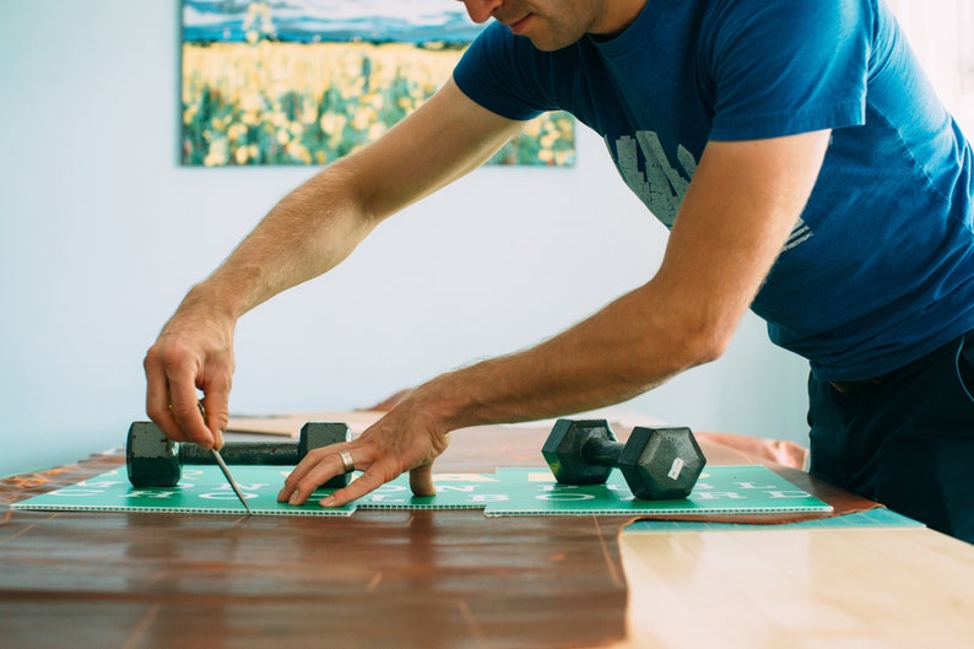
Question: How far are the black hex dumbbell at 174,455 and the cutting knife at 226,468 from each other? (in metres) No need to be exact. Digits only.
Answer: 0.06

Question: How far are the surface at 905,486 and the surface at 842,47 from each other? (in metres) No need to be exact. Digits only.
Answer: 0.45

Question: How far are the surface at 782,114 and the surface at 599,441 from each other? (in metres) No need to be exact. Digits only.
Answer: 0.38

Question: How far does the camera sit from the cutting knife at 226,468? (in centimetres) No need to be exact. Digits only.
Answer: 146

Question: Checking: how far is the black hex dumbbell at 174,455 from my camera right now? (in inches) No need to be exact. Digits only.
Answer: 58

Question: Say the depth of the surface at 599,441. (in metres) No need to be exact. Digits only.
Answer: 1.47

